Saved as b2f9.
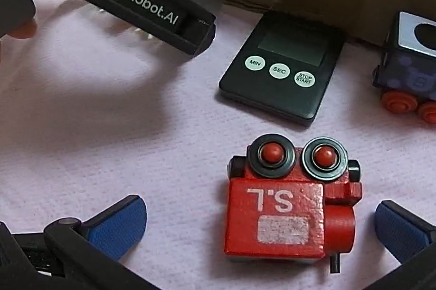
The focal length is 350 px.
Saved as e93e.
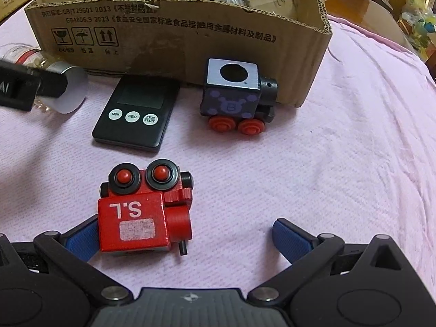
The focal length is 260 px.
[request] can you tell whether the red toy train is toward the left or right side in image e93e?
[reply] left
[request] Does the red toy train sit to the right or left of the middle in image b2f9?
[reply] right
